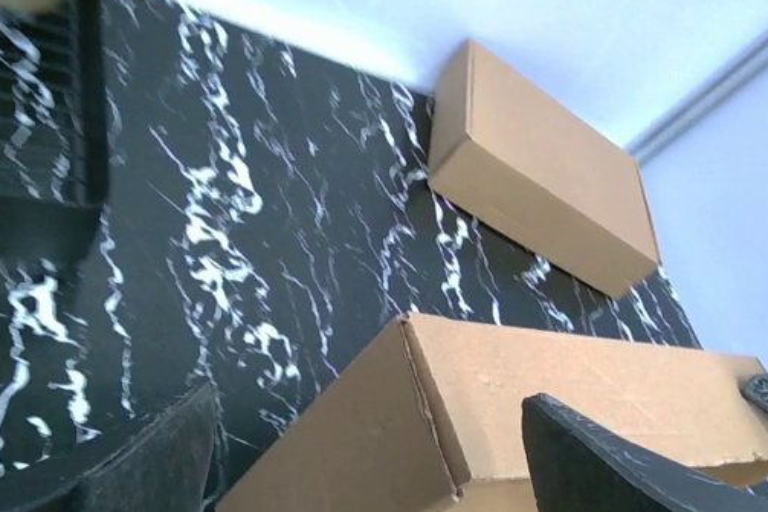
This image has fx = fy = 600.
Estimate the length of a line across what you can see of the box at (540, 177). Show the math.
True span ≈ 28.4 cm
Edge pixels: (435, 101), (658, 262)
Span in pixels = √((658 - 435)² + (262 - 101)²) = 275 px
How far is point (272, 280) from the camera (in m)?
0.408
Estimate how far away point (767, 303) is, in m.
0.716
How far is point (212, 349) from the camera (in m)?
0.359
